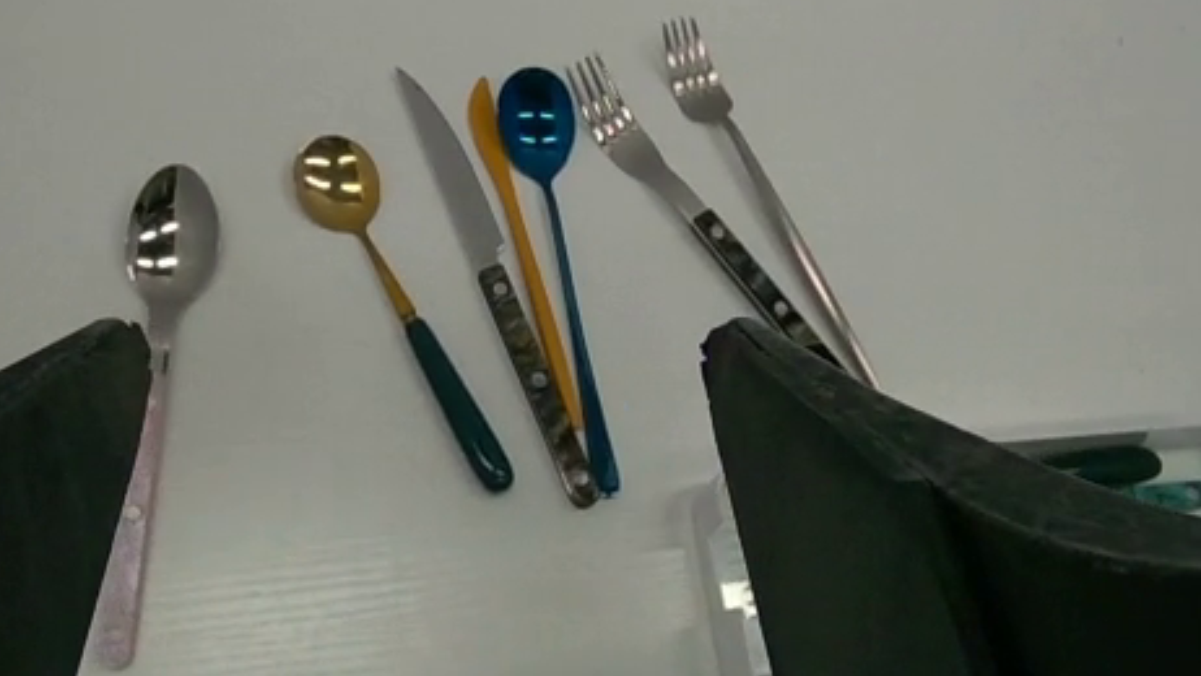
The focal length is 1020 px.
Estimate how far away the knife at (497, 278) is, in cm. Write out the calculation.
Physical size ≈ 22.2 cm
Edge pixels: (417, 85), (591, 502)
Size in the image = √((591 - 417)² + (502 - 85)²) = 452 px
Depth = focal length · physical size / size in the image = 1020 · 22.2 / 452 = 50.1 cm
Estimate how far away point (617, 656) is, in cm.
40.5
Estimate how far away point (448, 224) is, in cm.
48.8
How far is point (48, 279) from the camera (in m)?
0.46
